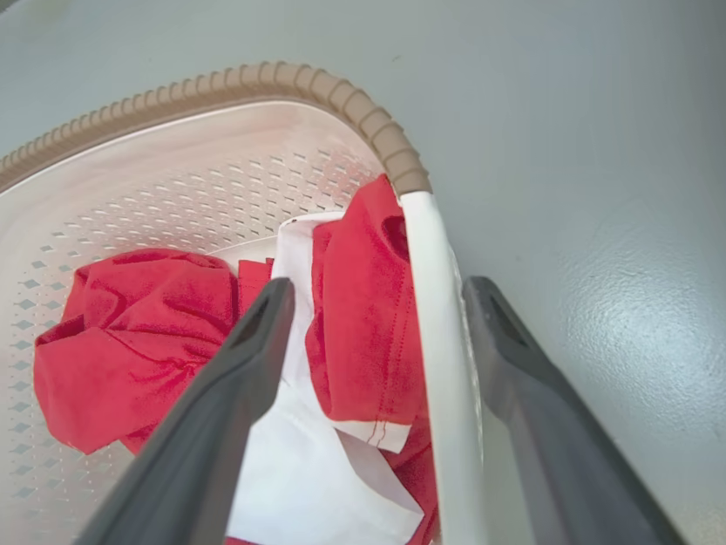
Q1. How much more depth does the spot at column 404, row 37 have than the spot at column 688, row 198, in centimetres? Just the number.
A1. 6.6

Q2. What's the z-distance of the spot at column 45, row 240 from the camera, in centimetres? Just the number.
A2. 23.5

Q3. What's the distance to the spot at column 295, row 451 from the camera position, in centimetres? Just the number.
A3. 18.6

